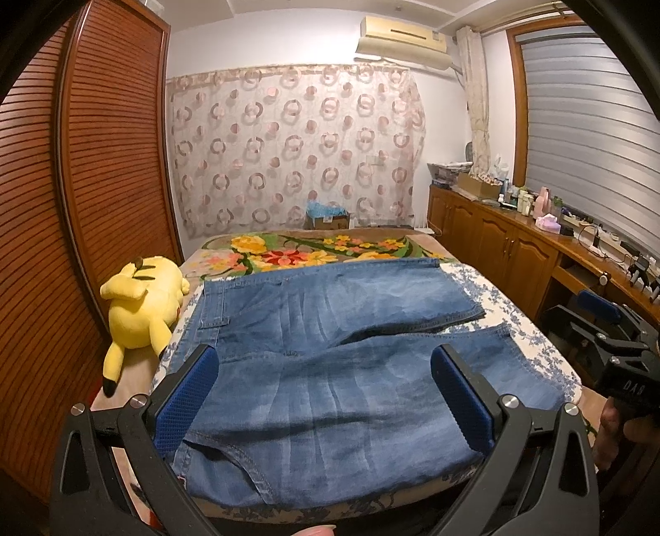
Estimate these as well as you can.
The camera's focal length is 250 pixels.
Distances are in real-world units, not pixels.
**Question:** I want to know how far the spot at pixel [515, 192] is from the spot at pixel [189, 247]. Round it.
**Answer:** Approximately 2.81 m.

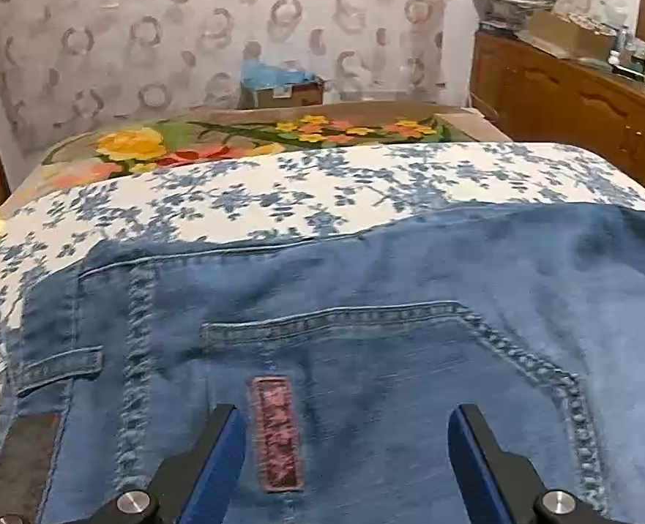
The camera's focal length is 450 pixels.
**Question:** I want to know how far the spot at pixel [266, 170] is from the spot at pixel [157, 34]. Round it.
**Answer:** Approximately 1.73 m.

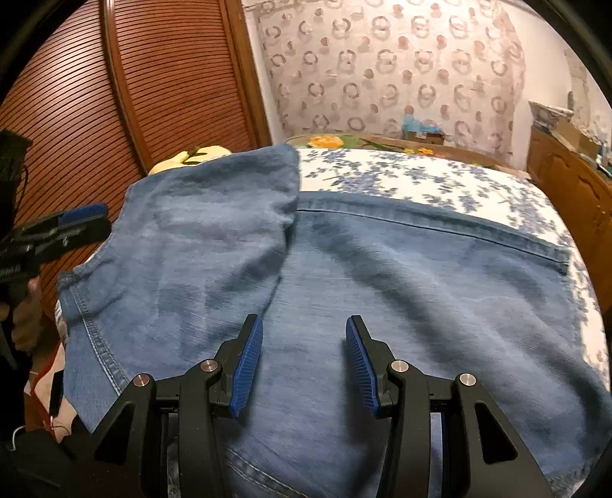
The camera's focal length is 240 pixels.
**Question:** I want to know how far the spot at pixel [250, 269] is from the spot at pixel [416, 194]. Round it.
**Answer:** Approximately 0.22 m.

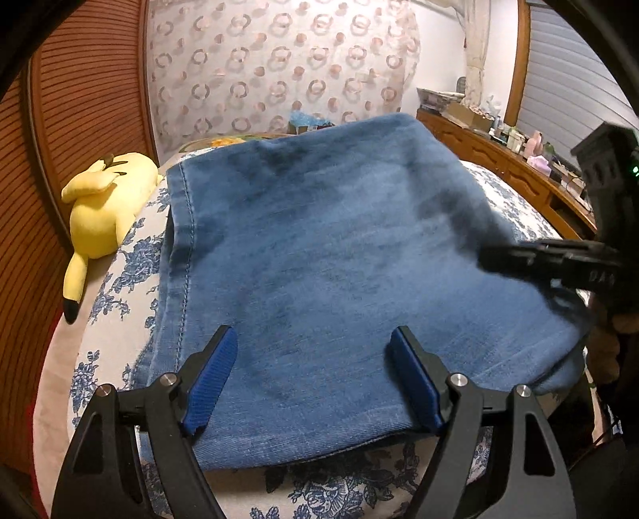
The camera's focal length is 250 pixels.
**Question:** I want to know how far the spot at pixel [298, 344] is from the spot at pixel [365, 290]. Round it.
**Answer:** Approximately 0.05 m.

